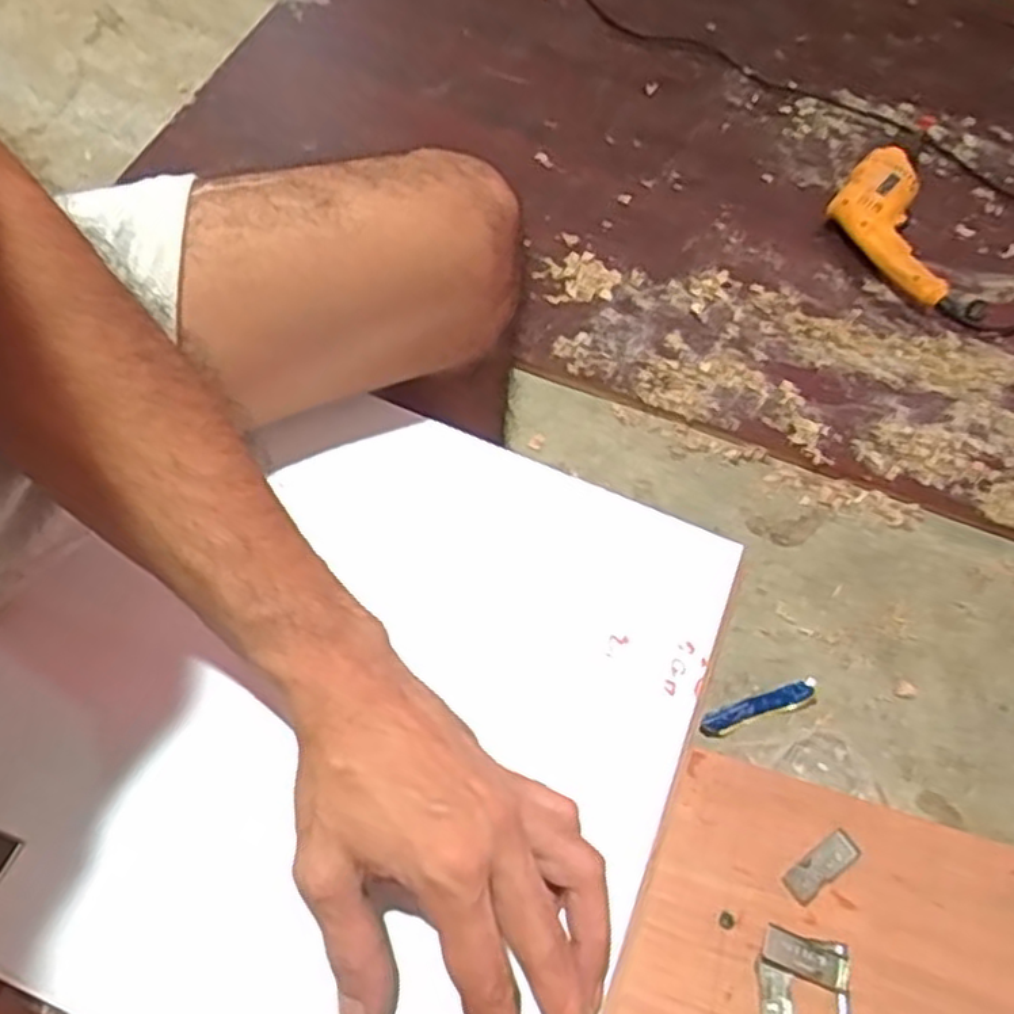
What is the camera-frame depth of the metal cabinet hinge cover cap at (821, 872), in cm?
41.4
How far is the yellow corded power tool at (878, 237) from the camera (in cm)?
114.9
